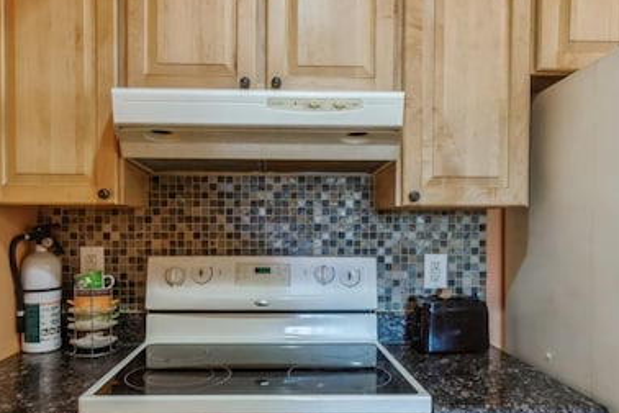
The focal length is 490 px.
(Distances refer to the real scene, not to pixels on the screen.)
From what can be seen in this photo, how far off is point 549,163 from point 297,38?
812mm

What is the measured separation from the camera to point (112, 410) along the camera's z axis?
3.36ft

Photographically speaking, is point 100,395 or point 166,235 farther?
point 166,235

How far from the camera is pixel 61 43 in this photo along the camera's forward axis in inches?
54.8

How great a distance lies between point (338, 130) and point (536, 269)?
30.2 inches

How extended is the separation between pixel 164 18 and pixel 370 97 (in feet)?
2.09

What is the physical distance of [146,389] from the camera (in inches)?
44.5

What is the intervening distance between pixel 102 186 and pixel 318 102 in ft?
2.15

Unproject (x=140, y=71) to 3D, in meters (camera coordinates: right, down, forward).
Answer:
(-0.48, -0.37, 1.40)

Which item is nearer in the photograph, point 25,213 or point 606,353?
point 606,353

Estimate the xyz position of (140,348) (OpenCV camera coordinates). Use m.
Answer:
(-0.56, 0.47, 1.52)

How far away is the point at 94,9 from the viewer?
1.41m

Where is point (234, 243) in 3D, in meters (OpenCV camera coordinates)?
(-0.27, 0.13, 1.70)

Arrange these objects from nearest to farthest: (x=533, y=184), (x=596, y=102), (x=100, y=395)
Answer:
(x=100, y=395)
(x=596, y=102)
(x=533, y=184)

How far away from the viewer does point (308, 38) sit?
1.46 metres

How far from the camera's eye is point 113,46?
4.57ft

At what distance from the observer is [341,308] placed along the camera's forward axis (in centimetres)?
162

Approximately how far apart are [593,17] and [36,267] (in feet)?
5.99

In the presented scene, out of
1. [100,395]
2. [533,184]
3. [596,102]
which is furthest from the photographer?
[533,184]

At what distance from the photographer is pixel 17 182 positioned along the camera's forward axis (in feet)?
4.45

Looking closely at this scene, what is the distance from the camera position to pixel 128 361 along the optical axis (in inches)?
53.8

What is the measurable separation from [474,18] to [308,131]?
1.95 ft

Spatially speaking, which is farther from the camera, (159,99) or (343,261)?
(343,261)
